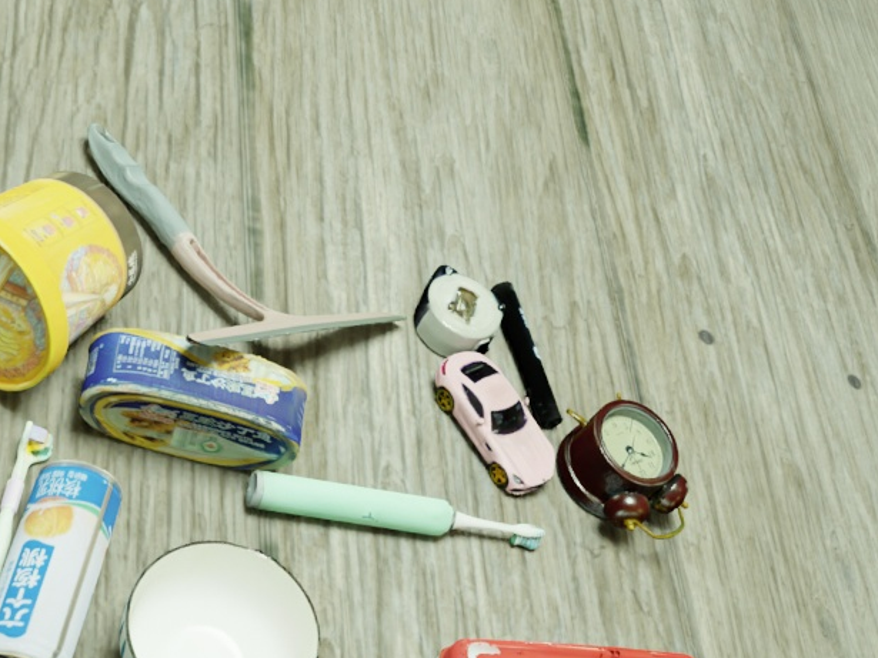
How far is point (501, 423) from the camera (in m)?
0.970
